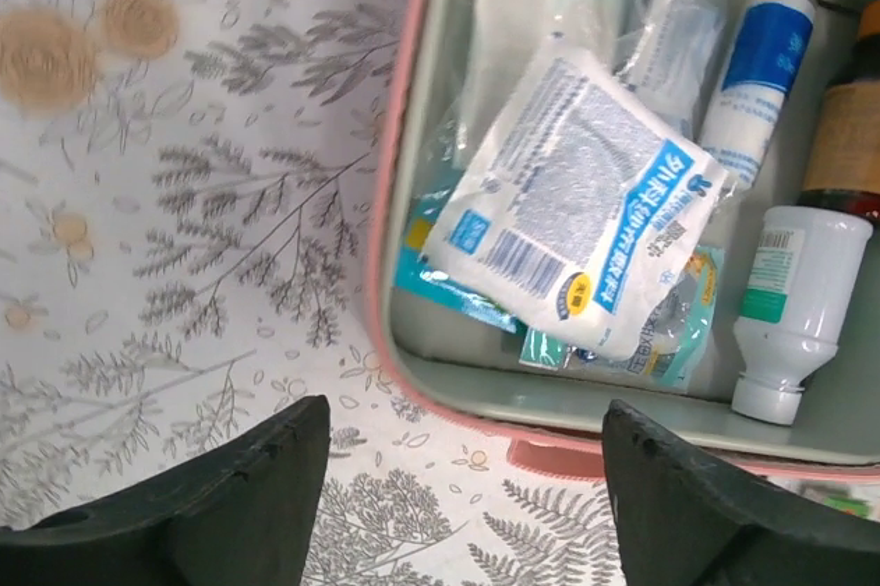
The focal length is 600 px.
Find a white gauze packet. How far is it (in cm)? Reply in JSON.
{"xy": [587, 193], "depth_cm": 23.2}
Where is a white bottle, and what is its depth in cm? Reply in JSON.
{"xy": [813, 240], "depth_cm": 26.6}
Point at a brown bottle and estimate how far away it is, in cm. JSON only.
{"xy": [879, 95], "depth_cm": 26.3}
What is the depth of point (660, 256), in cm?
25.8
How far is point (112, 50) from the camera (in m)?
0.238
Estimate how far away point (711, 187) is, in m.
0.242
